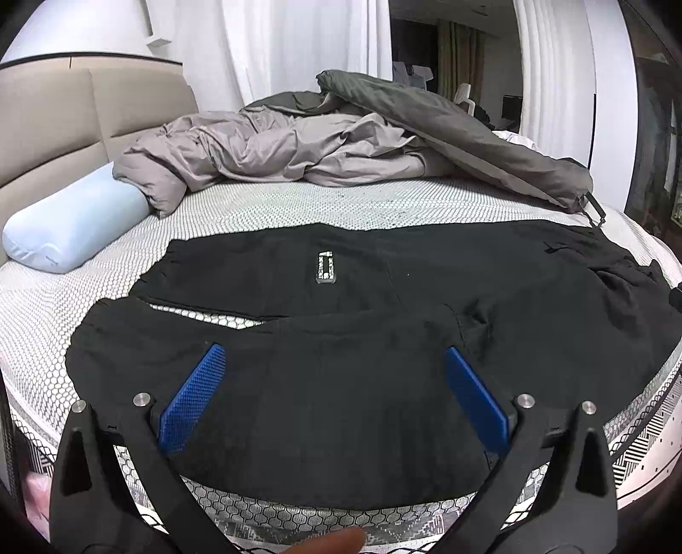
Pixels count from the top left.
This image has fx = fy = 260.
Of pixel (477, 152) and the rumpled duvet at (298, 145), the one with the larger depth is the rumpled duvet at (298, 145).
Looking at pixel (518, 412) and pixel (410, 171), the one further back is pixel (410, 171).
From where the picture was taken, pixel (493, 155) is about 501 millimetres away.
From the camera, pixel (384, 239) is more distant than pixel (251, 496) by 277 millimetres.
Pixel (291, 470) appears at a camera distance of 127 millimetres.
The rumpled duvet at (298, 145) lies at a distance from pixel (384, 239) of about 431 millimetres.
